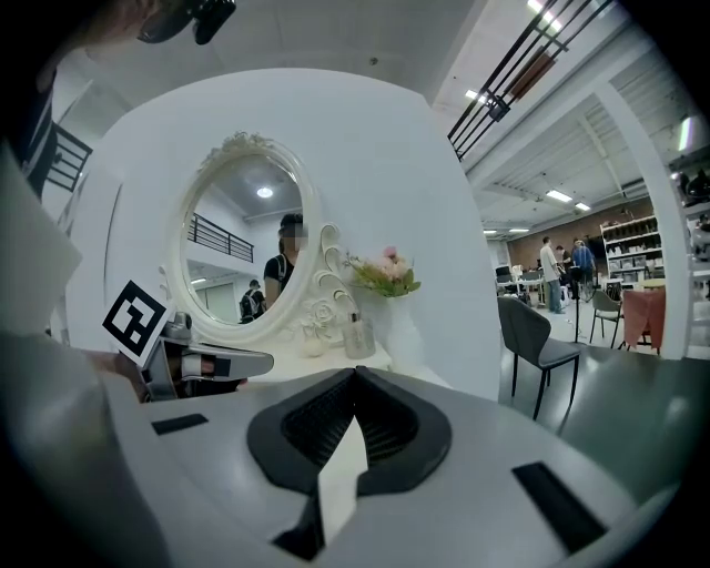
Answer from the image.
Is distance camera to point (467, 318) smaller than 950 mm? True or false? True.
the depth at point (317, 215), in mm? 408 mm.
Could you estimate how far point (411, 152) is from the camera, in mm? 498 mm.
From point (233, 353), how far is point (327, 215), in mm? 394 mm.
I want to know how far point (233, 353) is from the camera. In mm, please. 134 mm.
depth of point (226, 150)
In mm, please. 339 mm.
